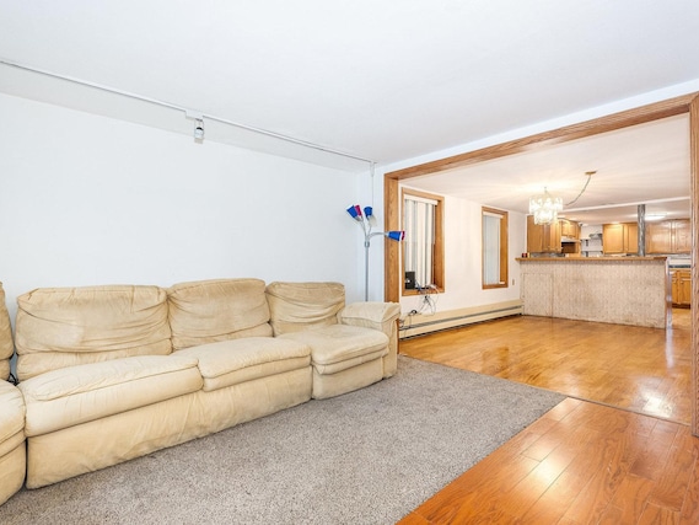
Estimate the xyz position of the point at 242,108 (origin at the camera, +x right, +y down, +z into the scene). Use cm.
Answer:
(-80, -114, 271)

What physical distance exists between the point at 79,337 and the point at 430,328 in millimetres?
4339

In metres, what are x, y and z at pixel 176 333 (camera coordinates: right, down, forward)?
(-1.31, 0.54, 2.74)

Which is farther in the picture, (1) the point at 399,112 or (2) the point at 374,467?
(1) the point at 399,112

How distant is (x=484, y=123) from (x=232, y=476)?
305cm

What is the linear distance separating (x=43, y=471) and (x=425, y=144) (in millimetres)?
3598

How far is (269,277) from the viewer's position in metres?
3.71

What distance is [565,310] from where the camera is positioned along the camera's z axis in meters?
6.95

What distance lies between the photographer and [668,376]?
11.4 ft

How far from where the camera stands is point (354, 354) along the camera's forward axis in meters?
2.96

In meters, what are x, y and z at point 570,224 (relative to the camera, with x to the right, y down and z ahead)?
(4.99, -0.86, 8.39)

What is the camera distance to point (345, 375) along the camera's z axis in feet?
9.79

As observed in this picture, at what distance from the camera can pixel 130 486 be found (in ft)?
5.83

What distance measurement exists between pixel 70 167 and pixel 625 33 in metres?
3.53

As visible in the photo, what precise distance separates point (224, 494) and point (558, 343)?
457 cm

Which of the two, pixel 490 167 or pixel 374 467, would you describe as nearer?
pixel 374 467

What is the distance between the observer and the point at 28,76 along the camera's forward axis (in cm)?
220

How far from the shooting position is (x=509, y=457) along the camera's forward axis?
206cm

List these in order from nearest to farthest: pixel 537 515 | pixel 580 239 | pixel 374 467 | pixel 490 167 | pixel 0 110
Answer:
pixel 537 515 < pixel 374 467 < pixel 0 110 < pixel 490 167 < pixel 580 239

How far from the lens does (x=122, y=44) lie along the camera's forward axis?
1913 mm

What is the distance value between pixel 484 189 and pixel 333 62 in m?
3.93

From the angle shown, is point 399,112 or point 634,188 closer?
point 399,112

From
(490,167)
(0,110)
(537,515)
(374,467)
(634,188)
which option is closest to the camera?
(537,515)
